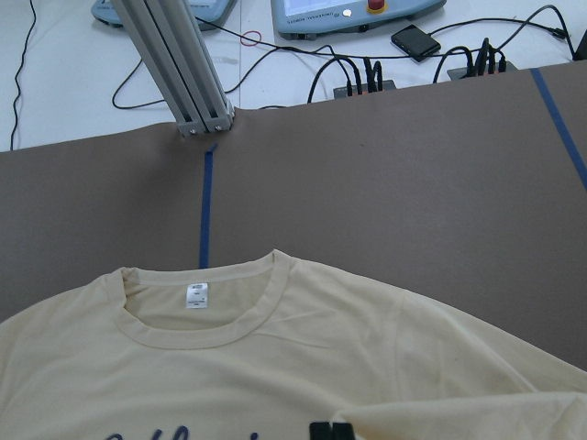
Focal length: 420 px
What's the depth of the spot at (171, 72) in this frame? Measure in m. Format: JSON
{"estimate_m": 0.450}

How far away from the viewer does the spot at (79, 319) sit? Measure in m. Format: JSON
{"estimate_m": 0.434}

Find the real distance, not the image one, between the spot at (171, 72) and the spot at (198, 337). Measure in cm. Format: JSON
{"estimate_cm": 27.5}

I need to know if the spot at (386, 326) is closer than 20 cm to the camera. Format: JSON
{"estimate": false}

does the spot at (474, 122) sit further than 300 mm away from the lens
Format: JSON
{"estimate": true}

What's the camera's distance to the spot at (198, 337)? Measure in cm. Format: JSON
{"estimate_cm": 40.5}

